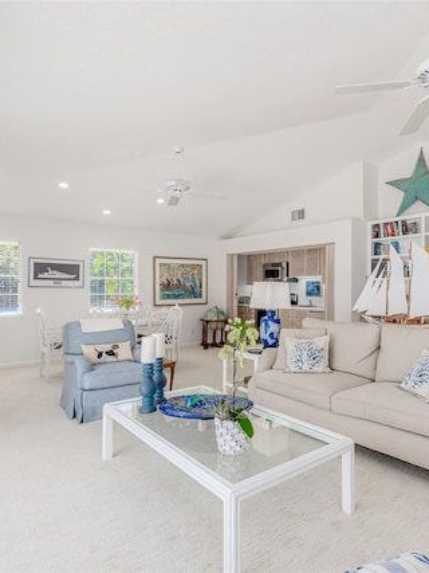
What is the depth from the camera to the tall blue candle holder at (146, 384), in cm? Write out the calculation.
Edge pixels: (148, 362), (148, 413)
Physical size across the view ≈ 35.0 cm
Apparent size = 413 − 362 = 51 px
Focal length ≈ 380 px
Distance = focal length × physical size ÷ apparent size = 380 × 35.0 ÷ 51 = 260.8 cm
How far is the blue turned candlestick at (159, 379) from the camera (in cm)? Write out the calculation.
Edge pixels: (159, 357), (160, 405)
Physical size across the view ≈ 33.3 cm
Apparent size = √((160 − 159)² + (405 − 357)²) = 48 px
Distance = focal length × physical size ÷ apparent size = 380 × 33.3 ÷ 48 = 263.6 cm
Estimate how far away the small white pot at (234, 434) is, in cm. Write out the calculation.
Edge pixels: (230, 419), (230, 455)
Physical size across the view ≈ 18.8 cm
Apparent size = 455 − 419 = 36 px
Distance = focal length × physical size ÷ apparent size = 380 × 18.8 ÷ 36 = 198.4 cm
